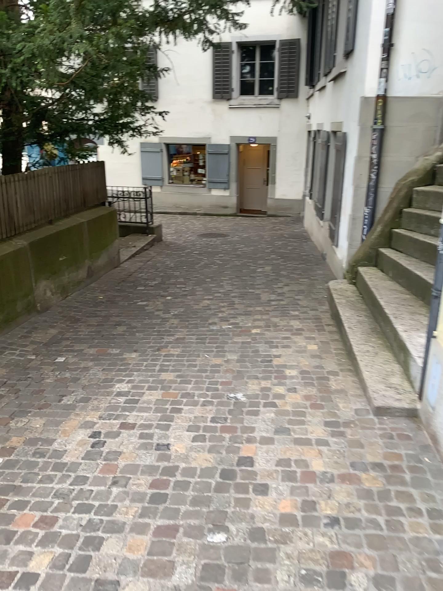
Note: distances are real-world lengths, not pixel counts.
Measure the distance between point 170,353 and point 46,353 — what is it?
106cm

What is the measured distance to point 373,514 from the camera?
7.07 feet

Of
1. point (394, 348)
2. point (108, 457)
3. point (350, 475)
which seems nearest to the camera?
point (350, 475)

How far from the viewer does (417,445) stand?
268cm

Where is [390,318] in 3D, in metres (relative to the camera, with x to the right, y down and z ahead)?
(1.32, 0.23, 3.81)

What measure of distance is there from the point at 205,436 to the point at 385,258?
2.82 meters

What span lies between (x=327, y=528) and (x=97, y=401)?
1.78m

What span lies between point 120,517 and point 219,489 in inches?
18.8

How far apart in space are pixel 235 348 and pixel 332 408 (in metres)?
1.24

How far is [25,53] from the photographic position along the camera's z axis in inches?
117

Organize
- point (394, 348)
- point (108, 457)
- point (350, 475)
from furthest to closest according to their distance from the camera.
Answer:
1. point (394, 348)
2. point (108, 457)
3. point (350, 475)

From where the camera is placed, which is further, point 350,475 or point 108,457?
point 108,457

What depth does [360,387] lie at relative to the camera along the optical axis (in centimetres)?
336

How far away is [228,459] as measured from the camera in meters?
2.61

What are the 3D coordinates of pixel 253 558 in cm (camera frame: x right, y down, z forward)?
(13, 107, 195)

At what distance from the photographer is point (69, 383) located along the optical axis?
3.58 metres

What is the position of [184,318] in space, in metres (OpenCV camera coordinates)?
(-0.37, 0.30, 4.99)

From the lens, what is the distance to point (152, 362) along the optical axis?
392cm

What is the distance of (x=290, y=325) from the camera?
4.68m

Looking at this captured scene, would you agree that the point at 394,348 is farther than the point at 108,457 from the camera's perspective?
Yes

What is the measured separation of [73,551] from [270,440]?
118 cm

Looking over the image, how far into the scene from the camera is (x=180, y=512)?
7.30 ft
